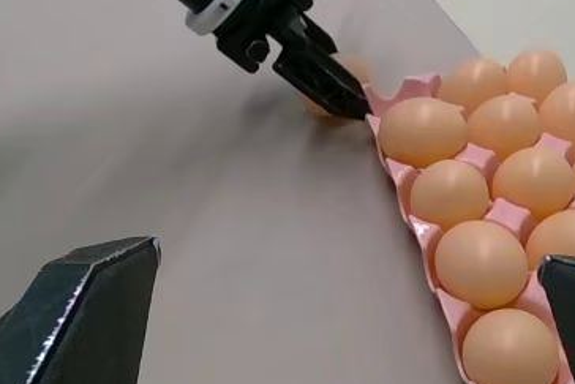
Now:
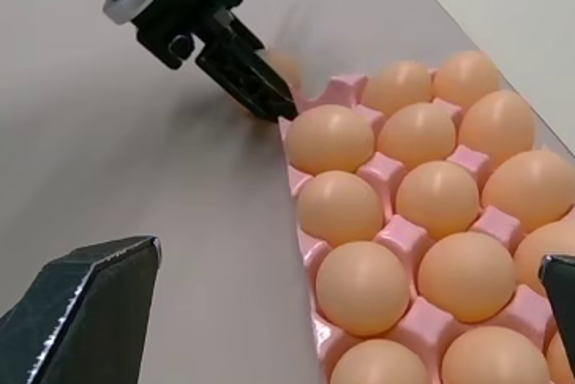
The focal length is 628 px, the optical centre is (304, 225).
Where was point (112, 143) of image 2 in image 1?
[180, 141]
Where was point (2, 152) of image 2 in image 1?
[72, 150]
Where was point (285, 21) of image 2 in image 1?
[343, 28]
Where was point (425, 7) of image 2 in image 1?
[473, 11]
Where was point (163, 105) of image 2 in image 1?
[226, 104]
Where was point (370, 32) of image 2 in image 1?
[421, 35]
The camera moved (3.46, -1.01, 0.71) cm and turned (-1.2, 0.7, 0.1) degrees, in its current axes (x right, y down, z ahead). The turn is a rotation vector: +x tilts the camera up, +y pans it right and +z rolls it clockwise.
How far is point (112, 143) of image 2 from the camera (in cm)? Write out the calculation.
Match in image 1: (180, 141)
Lens distortion: small
Without the rotation = (180, 141) rotated by (1.2, -0.7, -0.1) degrees = (171, 128)
Parallax in x = 171 - 112 = 59 px
Pixels from centre = 171 - 304 = -133 px
Depth = (focal length * move right - pixels from centre * move ahead) / parallax = (628 * 3.46 - (-133) * 0.71) / 59 = (2172.88 - (-94.43)) / 59 = 2267.31 / 59 = 38.4 cm
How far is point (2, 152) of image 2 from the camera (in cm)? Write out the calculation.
Match in image 1: (72, 150)
Lens distortion: small
Without the rotation = (72, 150) rotated by (1.2, -0.7, -0.1) degrees = (62, 137)
Parallax in x = 62 - 2 = 60 px
Pixels from centre = 62 - 304 = -242 px
Depth = (focal length * move right - pixels from centre * move ahead) / parallax = (628 * 3.46 - (-242) * 0.71) / 60 = (2172.88 - (-171.82)) / 60 = 2344.7 / 60 = 39.1 cm
